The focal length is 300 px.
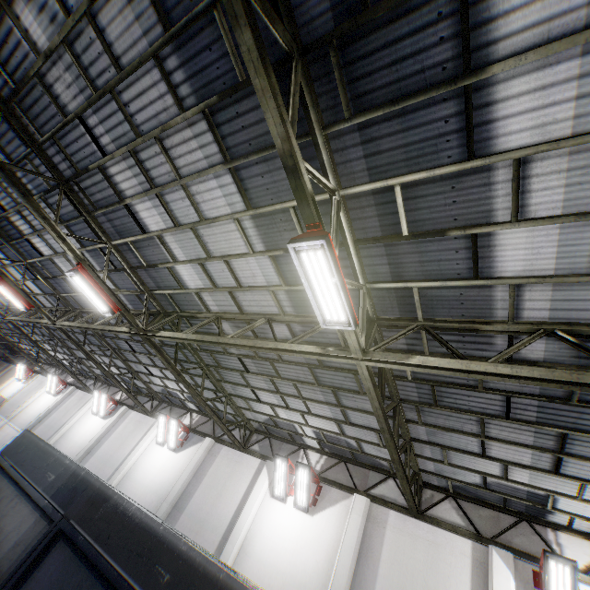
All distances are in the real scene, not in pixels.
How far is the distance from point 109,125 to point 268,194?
3830 millimetres

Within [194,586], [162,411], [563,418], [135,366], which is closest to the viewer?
[194,586]

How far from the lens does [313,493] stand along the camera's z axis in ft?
36.5

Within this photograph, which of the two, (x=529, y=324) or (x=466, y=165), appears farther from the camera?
(x=529, y=324)

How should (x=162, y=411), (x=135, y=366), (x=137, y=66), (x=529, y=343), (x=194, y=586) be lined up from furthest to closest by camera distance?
(x=162, y=411), (x=135, y=366), (x=137, y=66), (x=529, y=343), (x=194, y=586)

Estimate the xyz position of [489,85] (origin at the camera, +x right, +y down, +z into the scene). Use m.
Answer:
(2.20, -2.37, 3.33)

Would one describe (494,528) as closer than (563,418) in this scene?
No

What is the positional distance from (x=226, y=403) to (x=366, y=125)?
12.0m

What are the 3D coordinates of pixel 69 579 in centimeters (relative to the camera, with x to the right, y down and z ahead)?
(-170, 214, 222)

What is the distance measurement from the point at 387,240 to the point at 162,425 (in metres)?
15.8

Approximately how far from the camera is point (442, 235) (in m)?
4.54

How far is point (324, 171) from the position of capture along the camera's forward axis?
181 inches

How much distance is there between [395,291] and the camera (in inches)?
223

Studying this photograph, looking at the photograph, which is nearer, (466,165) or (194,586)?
(194,586)

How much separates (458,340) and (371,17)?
5257mm

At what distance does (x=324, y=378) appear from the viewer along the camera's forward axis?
28.7ft

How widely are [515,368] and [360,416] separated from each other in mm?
5712

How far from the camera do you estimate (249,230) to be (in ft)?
20.7

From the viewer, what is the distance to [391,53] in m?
3.52

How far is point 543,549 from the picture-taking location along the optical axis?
7.15 metres

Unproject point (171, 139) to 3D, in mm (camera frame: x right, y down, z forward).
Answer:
(-2400, -3007, 5711)

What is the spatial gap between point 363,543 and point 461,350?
778cm

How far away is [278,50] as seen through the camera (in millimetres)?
4000
